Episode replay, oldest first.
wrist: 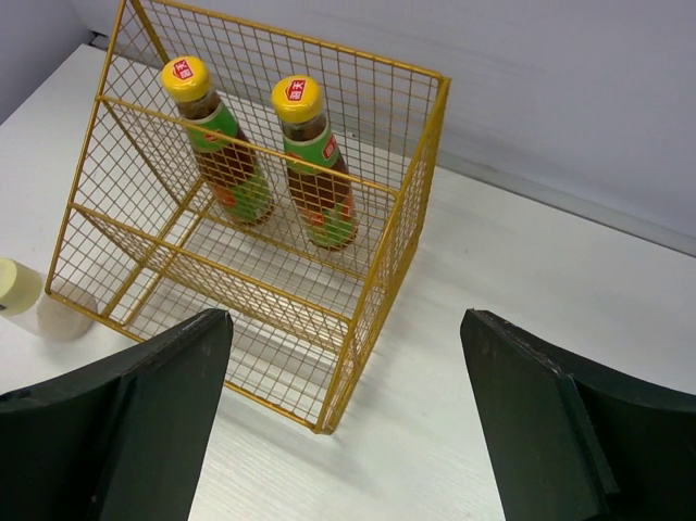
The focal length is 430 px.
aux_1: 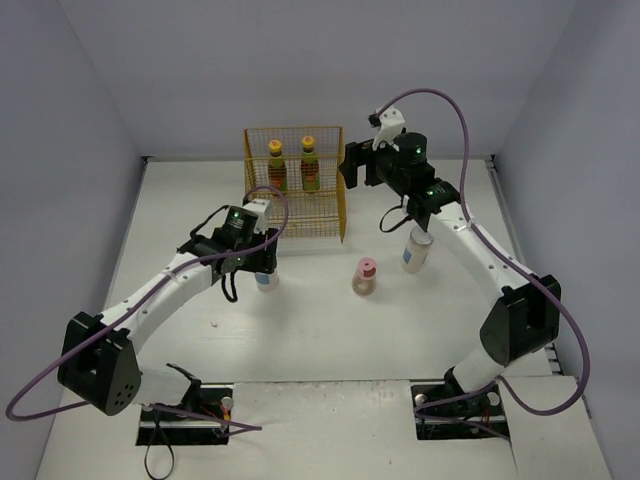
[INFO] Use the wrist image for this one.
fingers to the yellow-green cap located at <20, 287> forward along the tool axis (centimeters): 14.5
